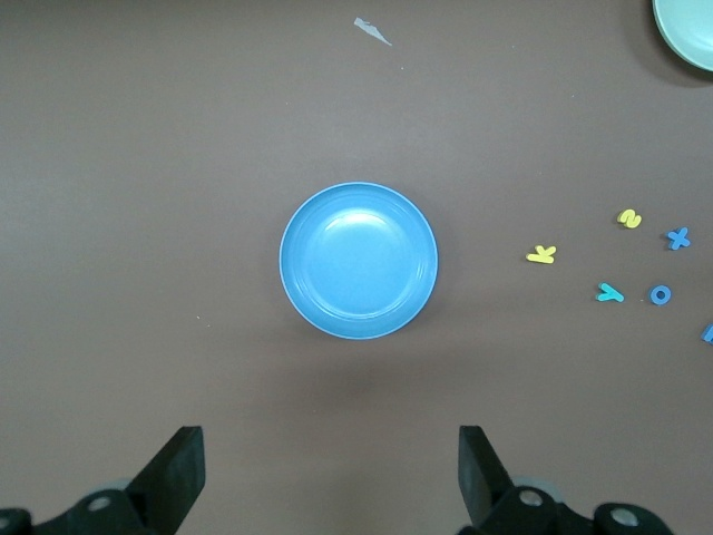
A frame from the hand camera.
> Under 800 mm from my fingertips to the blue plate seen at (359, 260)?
yep
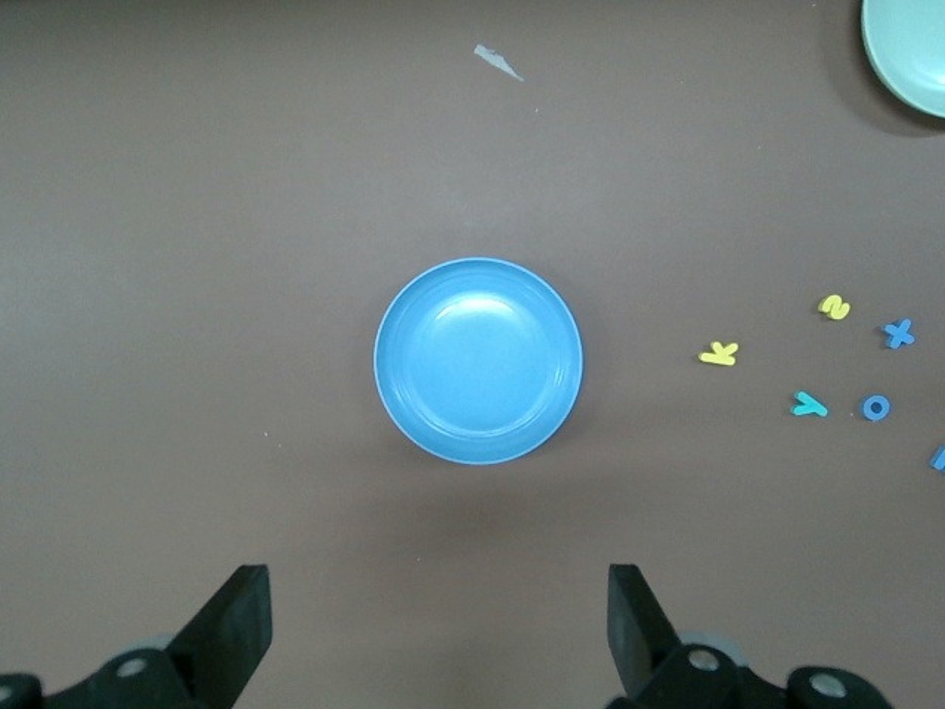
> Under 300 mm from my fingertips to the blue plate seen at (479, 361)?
nope
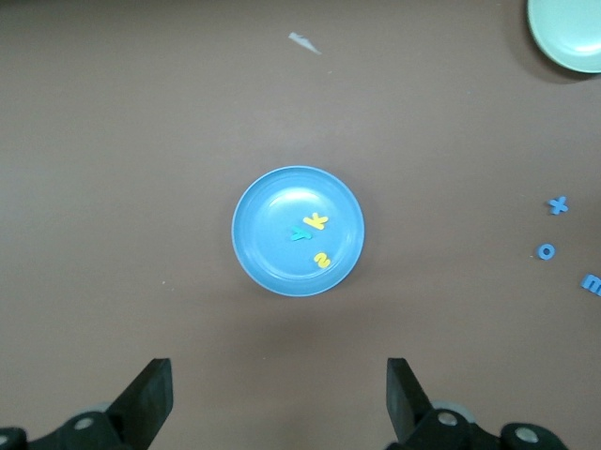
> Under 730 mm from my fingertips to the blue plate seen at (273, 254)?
yep
